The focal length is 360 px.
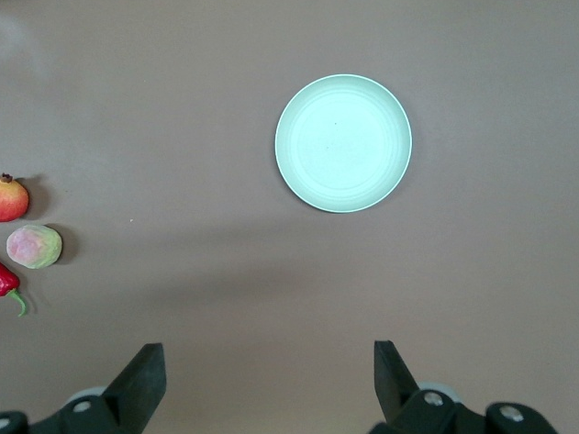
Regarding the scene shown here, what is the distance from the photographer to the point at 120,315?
0.66 m

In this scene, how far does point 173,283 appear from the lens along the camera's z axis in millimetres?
651

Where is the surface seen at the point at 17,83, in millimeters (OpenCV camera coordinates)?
(-475, -235, 622)

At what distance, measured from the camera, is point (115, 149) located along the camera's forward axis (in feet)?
2.06

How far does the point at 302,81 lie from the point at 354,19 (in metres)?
0.13

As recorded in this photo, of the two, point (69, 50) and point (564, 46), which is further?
point (69, 50)

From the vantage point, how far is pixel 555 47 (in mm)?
568

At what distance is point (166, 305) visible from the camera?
65.6cm

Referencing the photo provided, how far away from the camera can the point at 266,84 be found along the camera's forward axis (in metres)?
0.60

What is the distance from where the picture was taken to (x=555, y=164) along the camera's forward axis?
1.935 ft

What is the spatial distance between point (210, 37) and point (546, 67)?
55.6 centimetres

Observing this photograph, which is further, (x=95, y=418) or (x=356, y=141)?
(x=356, y=141)

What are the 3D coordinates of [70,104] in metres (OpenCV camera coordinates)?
(-0.384, -0.198, 0.622)

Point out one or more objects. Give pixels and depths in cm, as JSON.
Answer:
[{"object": "red-orange fruit", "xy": [7, 199], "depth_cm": 59.0}, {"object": "pale pink-green fuzzy fruit", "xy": [33, 246], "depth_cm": 59.6}, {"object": "red chili", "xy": [4, 282], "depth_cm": 64.1}, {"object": "green plate", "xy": [342, 142], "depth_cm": 60.1}]

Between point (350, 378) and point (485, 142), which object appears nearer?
point (485, 142)

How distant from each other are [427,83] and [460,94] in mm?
58

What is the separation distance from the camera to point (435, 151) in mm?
598

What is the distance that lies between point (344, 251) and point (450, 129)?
0.27 metres
